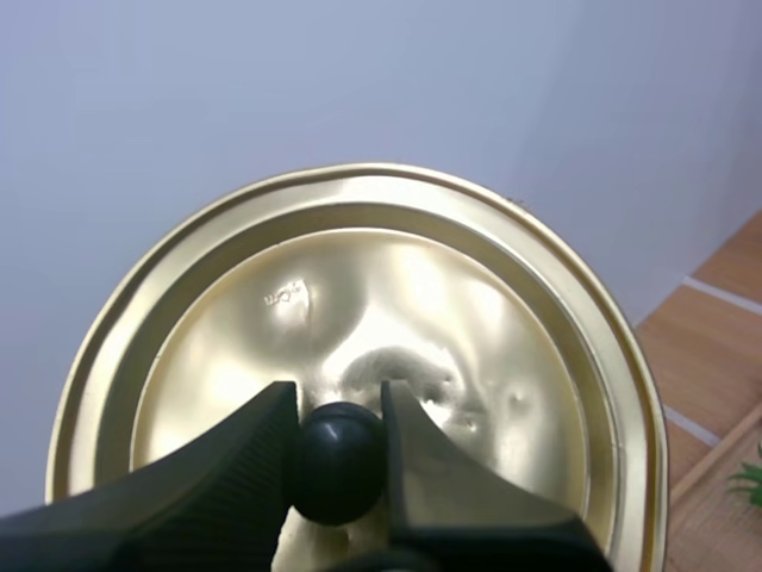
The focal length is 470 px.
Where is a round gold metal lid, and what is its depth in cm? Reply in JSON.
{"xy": [345, 279], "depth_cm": 14.3}
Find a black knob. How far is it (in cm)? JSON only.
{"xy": [337, 455], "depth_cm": 11.1}
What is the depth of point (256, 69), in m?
0.24
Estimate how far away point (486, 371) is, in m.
0.14
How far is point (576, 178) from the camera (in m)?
0.41
